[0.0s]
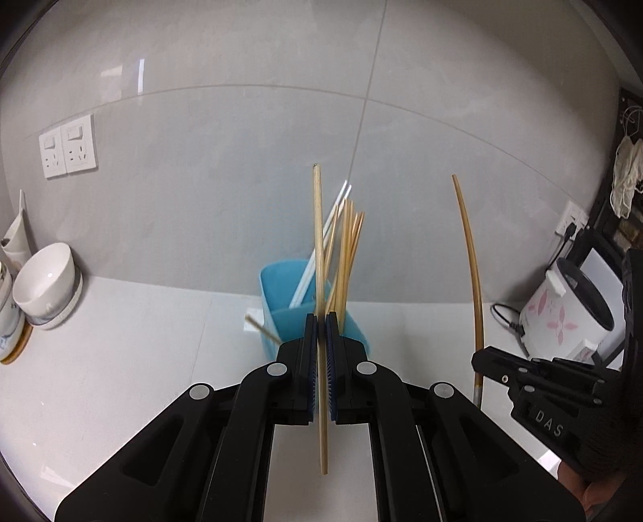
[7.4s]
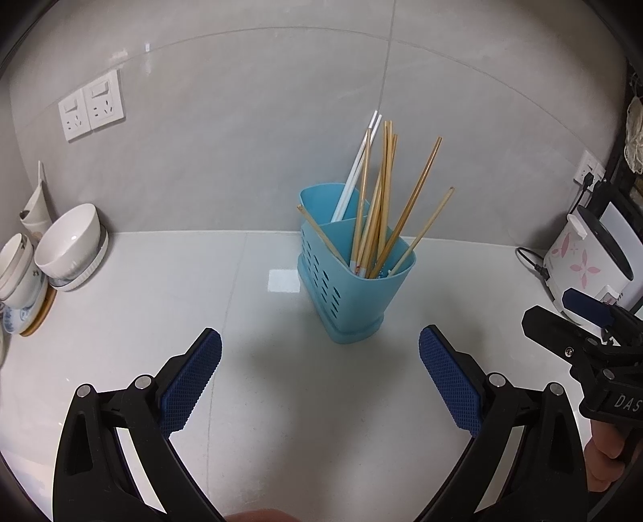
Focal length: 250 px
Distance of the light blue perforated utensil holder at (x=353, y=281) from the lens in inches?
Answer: 8.5 in
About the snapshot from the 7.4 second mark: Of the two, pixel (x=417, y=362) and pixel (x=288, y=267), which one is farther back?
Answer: pixel (x=288, y=267)
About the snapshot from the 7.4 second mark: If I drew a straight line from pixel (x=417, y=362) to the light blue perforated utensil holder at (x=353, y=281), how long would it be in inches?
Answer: 6.7 in
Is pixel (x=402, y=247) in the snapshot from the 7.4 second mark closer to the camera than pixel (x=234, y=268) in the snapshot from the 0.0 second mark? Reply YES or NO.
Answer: YES
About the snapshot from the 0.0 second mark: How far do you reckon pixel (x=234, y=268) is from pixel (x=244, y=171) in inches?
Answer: 6.4 in
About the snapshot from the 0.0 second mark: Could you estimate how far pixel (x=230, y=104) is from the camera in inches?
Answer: 8.7 in
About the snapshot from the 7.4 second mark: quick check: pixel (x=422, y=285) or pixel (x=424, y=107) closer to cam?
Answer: pixel (x=424, y=107)
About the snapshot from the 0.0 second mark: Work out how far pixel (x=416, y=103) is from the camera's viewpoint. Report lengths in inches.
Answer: 9.0 in
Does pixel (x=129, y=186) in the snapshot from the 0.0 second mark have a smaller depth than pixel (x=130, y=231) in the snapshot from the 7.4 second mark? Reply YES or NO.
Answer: YES
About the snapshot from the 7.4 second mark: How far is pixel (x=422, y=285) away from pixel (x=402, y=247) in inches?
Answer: 6.4 in
